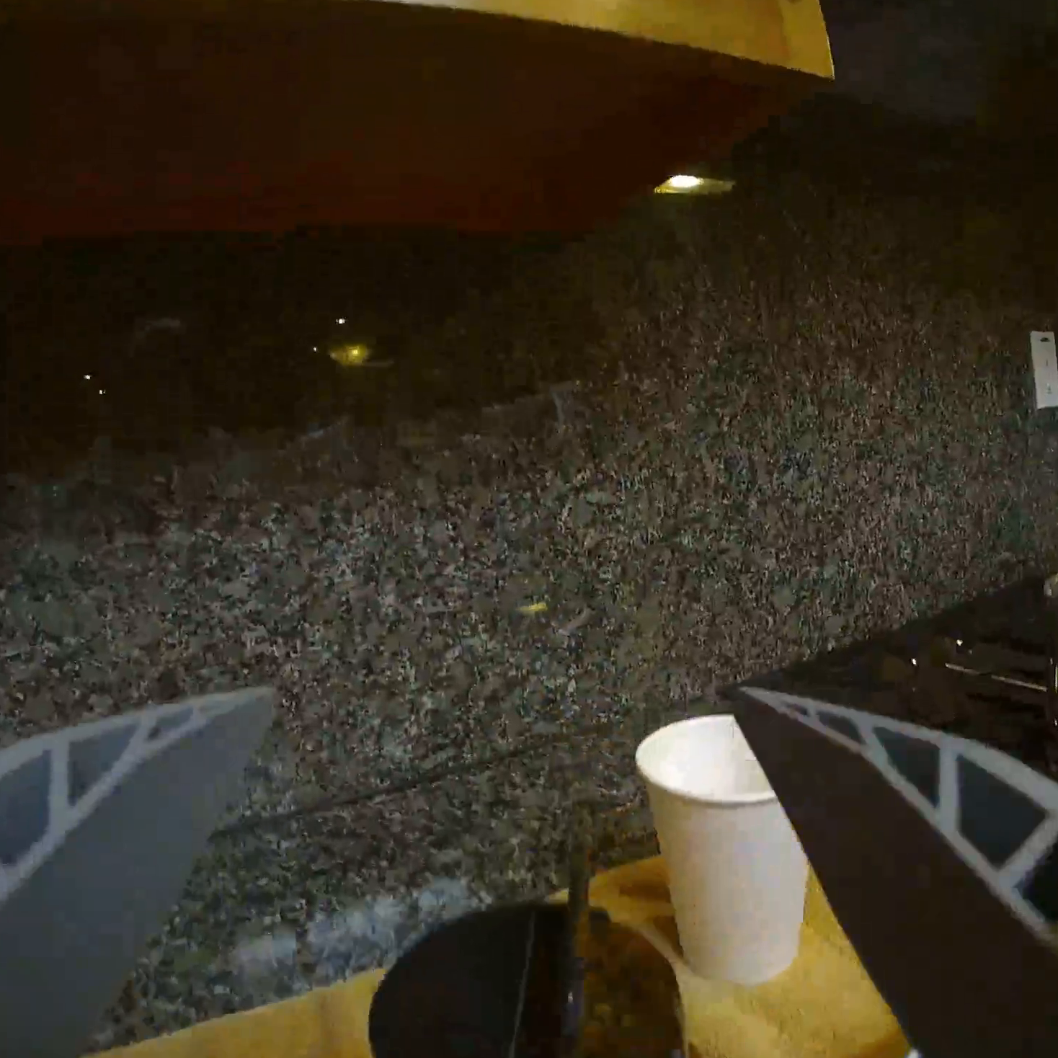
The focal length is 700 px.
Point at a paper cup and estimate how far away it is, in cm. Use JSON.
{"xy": [736, 862], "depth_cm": 29.2}
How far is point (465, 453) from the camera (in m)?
0.583
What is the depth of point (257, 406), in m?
0.517
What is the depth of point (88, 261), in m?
0.466
